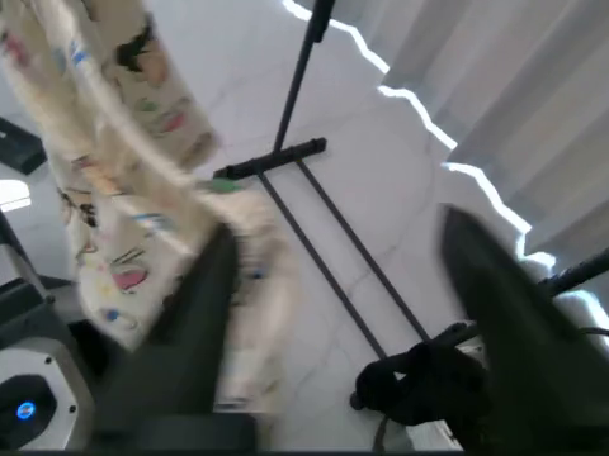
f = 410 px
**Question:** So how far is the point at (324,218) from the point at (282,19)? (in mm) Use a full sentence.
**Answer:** As the crow flies, the point at (324,218) to the point at (282,19) is 926 mm.

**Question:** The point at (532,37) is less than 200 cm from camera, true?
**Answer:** yes

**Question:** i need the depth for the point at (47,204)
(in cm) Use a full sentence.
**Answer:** Seen from the camera, the point at (47,204) lies at a depth of 102 cm.

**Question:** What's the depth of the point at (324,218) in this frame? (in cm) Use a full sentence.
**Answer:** Measured from the camera, the point at (324,218) is 123 cm away.

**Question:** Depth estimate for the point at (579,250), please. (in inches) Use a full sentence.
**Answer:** In this image, the depth of the point at (579,250) is roughly 49 in.

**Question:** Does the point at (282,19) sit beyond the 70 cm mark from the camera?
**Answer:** yes

